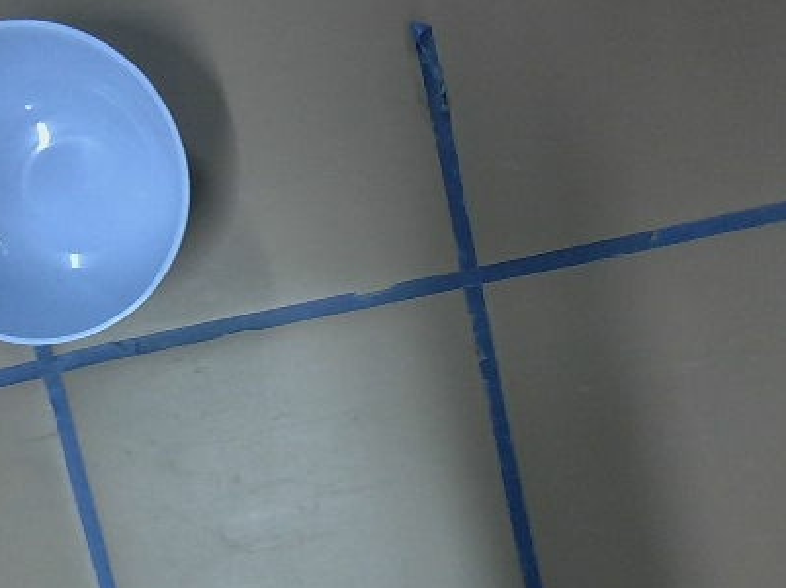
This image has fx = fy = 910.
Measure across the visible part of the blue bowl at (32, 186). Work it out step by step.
True size ≈ 14.7 cm
Opposite edges: (30, 20), (30, 342)
Size in the image = 342 - 20 = 322 px
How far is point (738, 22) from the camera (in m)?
0.475
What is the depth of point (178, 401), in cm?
50.7
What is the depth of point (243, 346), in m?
0.502
